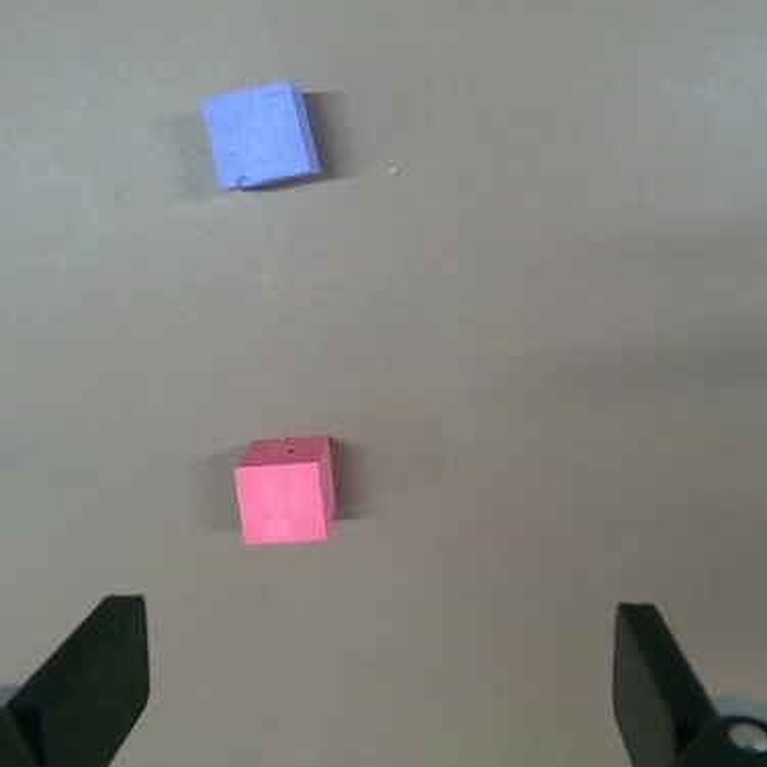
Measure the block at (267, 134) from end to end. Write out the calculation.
Physical size ≈ 6.5 cm
Opposite edges: (211, 147), (309, 125)
Size in the image = √((309 − 211)² + (147 − 125)²) = 100 px
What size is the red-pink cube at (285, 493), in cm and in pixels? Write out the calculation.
Physical size ≈ 7.6 cm
Opposite edges: (282, 438), (288, 540)
Size in the image = √((288 − 282)² + (540 − 438)²) = 102 px
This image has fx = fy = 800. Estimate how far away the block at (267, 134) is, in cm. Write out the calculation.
Distance from the camera = focal length × physical size / size in the image = 800 × 6.5 / 100 = 52.0 cm
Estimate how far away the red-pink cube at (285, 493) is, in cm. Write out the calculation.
Distance from the camera = focal length × physical size / size in the image = 800 × 7.6 / 102 = 59.6 cm
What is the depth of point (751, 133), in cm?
57.4
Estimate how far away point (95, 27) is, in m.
0.55
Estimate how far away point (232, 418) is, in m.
0.61
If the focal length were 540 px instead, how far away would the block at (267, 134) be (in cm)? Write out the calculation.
Distance from the camera = focal length × physical size / size in the image = 540 × 6.5 / 100 = 35.1 cm
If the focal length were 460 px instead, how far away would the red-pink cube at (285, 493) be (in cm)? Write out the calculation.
Distance from the camera = focal length × physical size / size in the image = 460 × 7.6 / 102 = 34.3 cm
